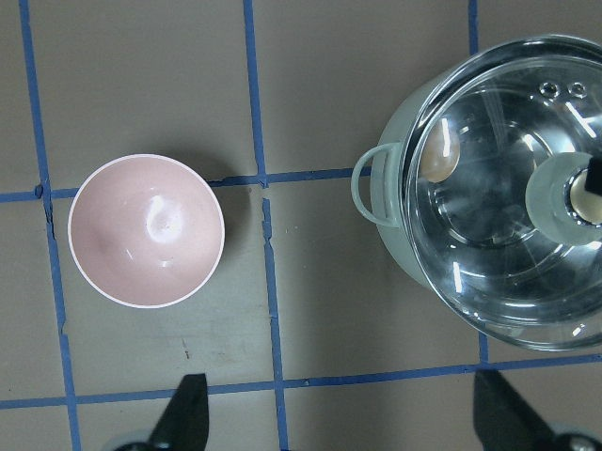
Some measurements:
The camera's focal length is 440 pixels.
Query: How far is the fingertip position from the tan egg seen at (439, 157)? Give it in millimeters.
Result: Around 320 mm, I'd say.
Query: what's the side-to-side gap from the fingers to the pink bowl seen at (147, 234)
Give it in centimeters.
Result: 18.6 cm to the left or so.
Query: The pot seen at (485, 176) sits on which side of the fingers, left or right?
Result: From what I can see, right.
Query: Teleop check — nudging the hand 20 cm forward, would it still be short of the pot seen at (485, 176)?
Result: Yes
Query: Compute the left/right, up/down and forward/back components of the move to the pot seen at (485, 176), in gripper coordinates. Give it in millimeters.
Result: In the end effector's own frame, reaching the pot seen at (485, 176) takes a move of 173 mm to the right, 77 mm up and 302 mm forward.
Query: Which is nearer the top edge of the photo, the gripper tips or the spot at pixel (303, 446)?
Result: The gripper tips are closer to the top edge than the spot at pixel (303, 446).
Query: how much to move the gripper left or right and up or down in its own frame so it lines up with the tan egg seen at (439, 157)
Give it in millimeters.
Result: Go 119 mm to the right and 95 mm up.
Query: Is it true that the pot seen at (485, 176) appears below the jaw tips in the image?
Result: No.
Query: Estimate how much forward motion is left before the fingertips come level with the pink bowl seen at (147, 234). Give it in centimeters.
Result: 31.9 cm ahead.
